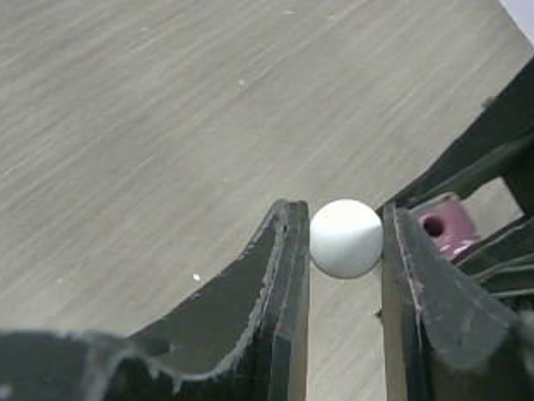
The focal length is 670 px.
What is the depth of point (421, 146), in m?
0.68
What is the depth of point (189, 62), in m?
0.56
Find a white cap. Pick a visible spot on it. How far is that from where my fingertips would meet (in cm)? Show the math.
Where the fingertips would meet: at (344, 209), depth ≈ 14.9 cm
White cap: at (344, 237), depth ≈ 15.2 cm
Forward = object depth − fingertip depth = 15.2 − 14.9 = 0.3 cm
Right of the fingertips ≈ 0.0 cm
Down from the fingertips ≈ 0.7 cm
Straight-line distance = √(forward² + right² + down²) = √(0.3² + 0.0² + 0.7²) = 0.8 cm
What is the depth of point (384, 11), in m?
0.71
